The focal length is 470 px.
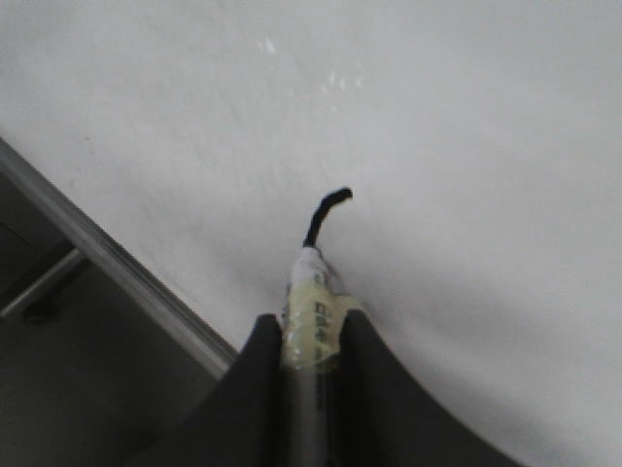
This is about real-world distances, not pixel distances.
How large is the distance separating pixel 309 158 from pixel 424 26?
61 mm

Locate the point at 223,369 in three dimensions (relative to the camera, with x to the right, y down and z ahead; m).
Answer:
(-0.043, 0.068, 0.224)

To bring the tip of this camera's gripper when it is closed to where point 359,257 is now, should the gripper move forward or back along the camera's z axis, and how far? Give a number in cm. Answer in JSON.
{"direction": "forward", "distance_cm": 6.4}

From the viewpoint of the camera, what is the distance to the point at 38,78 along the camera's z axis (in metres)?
0.264

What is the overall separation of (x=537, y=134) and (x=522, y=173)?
0.040ft

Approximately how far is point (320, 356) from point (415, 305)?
75mm

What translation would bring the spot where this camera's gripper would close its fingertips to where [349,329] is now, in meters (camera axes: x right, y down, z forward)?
(0.007, -0.009, -0.013)

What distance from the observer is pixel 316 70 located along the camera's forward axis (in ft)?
0.580

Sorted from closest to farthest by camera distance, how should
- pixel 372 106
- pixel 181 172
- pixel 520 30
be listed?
pixel 520 30 → pixel 372 106 → pixel 181 172

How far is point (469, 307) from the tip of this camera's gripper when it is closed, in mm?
69

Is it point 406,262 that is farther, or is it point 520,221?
point 406,262

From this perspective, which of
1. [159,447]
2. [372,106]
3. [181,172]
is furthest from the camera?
[181,172]

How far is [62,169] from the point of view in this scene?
268 mm

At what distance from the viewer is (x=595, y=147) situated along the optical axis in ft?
0.448

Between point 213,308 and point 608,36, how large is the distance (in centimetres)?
18.4

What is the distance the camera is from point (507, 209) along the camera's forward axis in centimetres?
15.1

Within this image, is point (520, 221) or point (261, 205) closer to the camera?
point (520, 221)

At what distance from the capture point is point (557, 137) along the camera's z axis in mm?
141

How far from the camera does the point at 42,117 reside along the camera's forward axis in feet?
0.882

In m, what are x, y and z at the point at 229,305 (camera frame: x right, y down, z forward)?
(-0.039, 0.038, 0.220)

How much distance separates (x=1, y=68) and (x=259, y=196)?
197mm

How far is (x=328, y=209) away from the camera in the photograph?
0.603ft

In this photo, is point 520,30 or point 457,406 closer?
point 520,30

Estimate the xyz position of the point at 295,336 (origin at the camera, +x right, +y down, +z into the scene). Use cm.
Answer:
(-0.5, 2.7, 11.4)

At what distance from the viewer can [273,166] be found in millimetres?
194

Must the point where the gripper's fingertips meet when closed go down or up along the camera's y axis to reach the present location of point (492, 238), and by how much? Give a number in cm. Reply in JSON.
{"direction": "up", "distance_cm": 2.7}

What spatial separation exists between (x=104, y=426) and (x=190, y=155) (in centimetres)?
106.5
